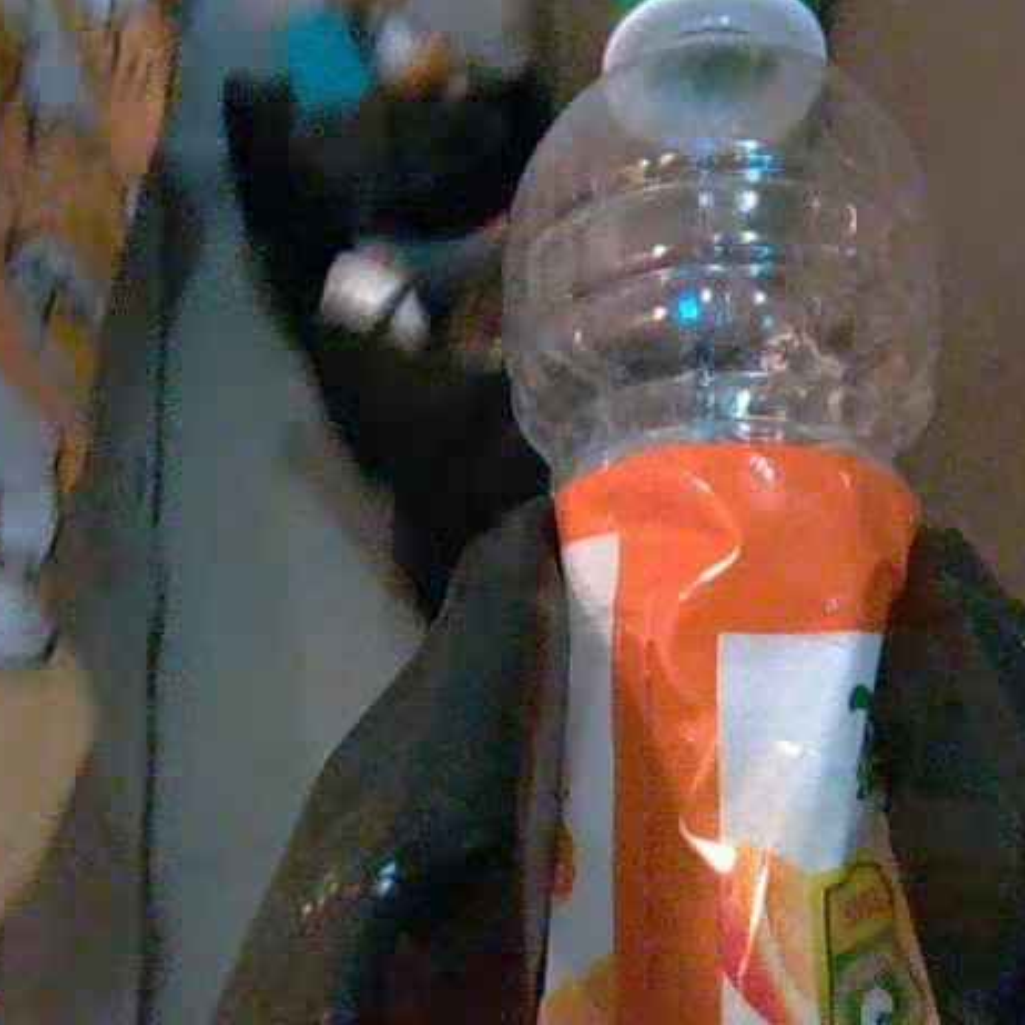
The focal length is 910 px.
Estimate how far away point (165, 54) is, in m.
1.113
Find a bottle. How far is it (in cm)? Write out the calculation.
Location: (719, 265)
Edges: (555, 491), (908, 491)
Span in the image = 908 - 555 = 353 px
Physical span ≈ 3.6 cm
Distance from the camera = focal length · physical span / span in the image = 910 · 3.6 / 353 = 9.3 cm
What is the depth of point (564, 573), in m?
0.091
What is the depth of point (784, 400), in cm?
8.9
